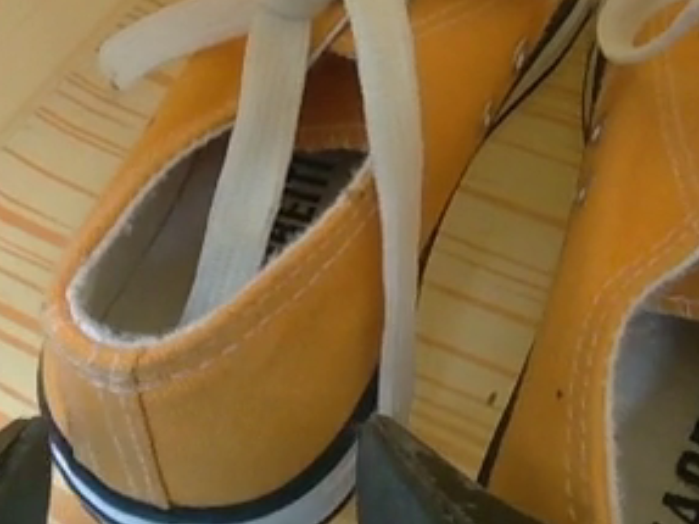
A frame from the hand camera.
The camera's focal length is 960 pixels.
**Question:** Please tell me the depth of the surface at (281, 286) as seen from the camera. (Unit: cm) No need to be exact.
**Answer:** ~14 cm.

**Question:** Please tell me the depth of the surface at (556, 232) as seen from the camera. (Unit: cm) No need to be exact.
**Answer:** ~22 cm.

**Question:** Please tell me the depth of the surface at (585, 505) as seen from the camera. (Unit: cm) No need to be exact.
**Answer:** ~12 cm.

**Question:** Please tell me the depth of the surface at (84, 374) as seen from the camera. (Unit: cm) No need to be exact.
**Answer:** ~13 cm.

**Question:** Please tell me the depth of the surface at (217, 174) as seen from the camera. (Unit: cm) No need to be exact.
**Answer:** ~17 cm.

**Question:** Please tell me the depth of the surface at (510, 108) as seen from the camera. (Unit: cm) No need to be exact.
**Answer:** ~24 cm.

